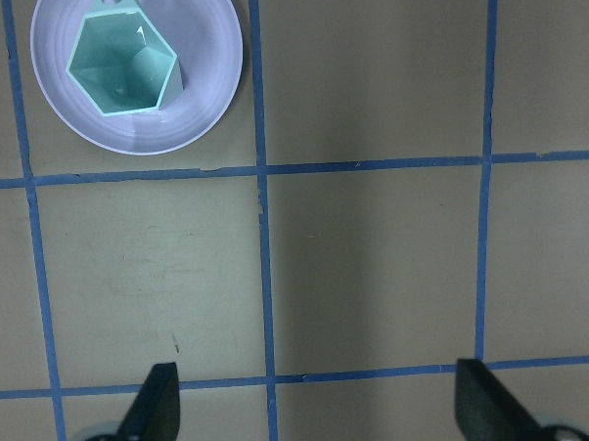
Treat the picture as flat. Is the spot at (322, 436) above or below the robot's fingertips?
below

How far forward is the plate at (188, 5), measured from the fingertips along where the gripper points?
31 cm

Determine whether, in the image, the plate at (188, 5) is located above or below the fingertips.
above

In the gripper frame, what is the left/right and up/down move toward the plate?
10 cm to the left, 22 cm up

